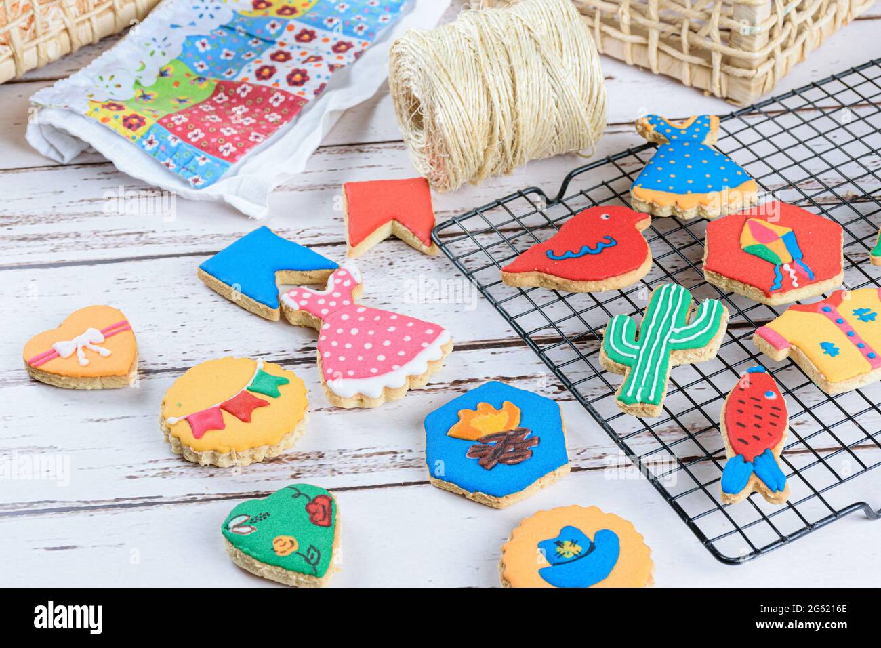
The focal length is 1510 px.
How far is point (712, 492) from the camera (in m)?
0.675
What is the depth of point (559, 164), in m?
0.850
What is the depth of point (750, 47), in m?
0.847
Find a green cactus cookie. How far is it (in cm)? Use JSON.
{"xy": [660, 346], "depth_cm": 69.6}
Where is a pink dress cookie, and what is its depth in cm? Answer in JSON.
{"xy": [364, 342], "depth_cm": 72.9}
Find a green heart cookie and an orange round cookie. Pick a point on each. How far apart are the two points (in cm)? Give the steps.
Green heart cookie: pixel (284, 533), depth ≈ 65.2 cm
Orange round cookie: pixel (576, 551), depth ≈ 64.8 cm
Offset in the image plane ≈ 12.6 cm
Depth offset = 65.2 − 64.8 = 0.4 cm
Distance = √(offset in the image plane² + depth offset²) = √(12.6² + 0.4²) = 12.6 cm
